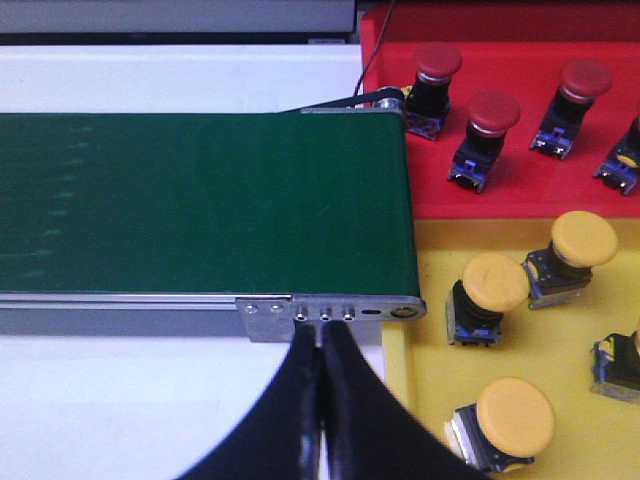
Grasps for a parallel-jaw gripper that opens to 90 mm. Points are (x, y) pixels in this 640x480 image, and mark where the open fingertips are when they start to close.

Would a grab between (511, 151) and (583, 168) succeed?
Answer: No

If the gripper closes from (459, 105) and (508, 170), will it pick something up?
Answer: Yes

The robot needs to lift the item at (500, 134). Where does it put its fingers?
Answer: [[445, 126], [522, 148]]

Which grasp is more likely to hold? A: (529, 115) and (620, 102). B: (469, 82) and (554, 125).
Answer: A

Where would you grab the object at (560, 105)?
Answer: [[535, 90], [609, 118]]

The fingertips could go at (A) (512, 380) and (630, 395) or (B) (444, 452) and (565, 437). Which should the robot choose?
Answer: B

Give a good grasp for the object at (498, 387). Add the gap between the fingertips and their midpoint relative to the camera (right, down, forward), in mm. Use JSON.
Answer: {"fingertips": [[464, 378], [538, 479]], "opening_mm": 60, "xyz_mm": [100, 108, 272]}

